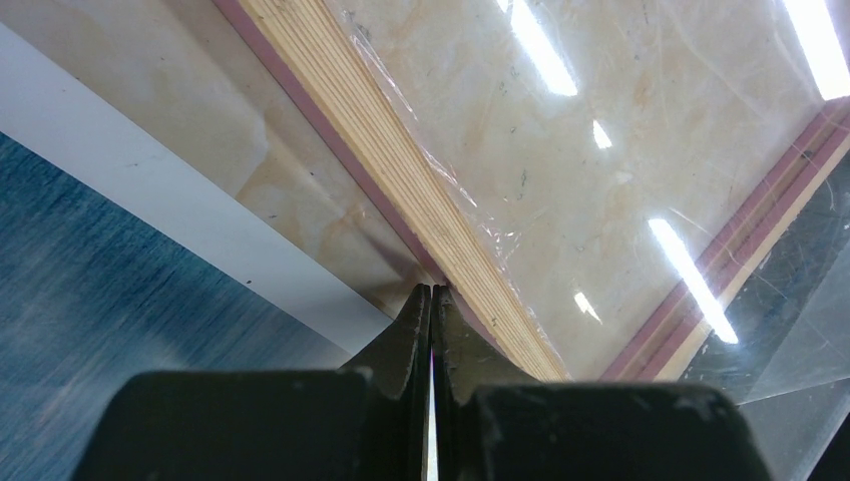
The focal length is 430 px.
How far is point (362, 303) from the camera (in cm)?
14.2
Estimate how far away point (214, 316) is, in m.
0.117
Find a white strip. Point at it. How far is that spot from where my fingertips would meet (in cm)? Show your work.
Where the fingertips would meet: pixel (432, 296), depth ≈ 14.9 cm
White strip: pixel (57, 117), depth ≈ 8.8 cm
Ahead = object depth − fingertip depth = 8.8 − 14.9 = -6.1 cm
Right of the fingertips ≈ -7.7 cm
Down from the fingertips ≈ -4.5 cm
Total distance = √(ahead² + right² + down²) = √((-6.1)² + (-7.7)² + (-4.5)²) = 10.8 cm
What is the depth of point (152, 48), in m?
0.094
